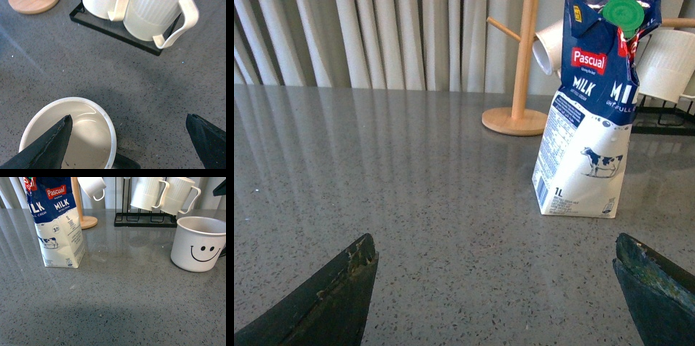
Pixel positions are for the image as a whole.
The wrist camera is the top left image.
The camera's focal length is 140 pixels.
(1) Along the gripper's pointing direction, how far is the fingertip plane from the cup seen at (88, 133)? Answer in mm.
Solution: 81
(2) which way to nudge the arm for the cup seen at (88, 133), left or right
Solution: left
